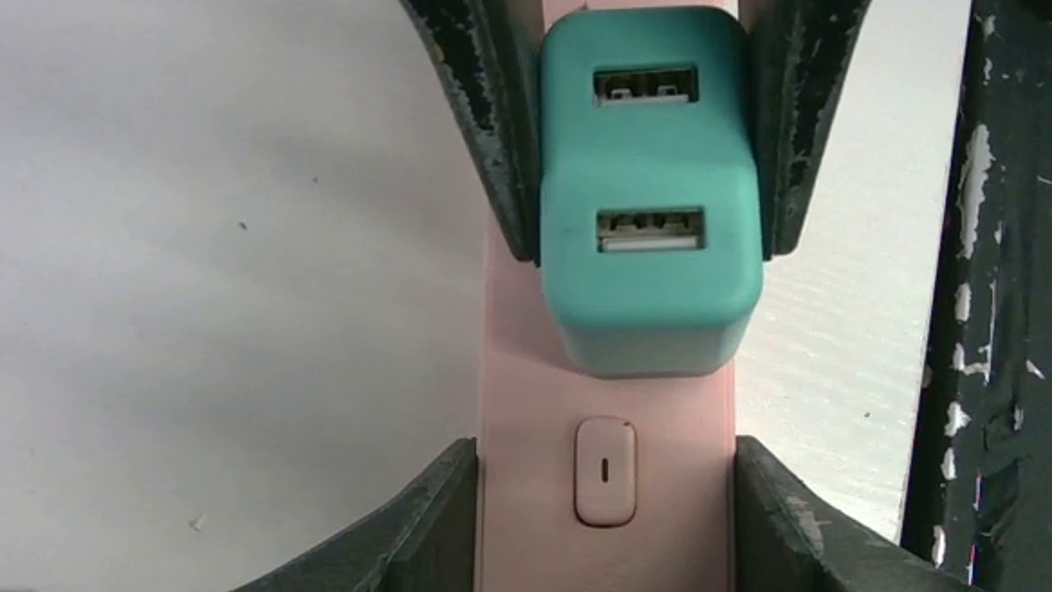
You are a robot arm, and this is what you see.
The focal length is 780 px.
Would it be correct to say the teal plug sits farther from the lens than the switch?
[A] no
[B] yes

[A] no

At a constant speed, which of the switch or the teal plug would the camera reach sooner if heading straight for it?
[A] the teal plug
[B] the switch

[A] the teal plug

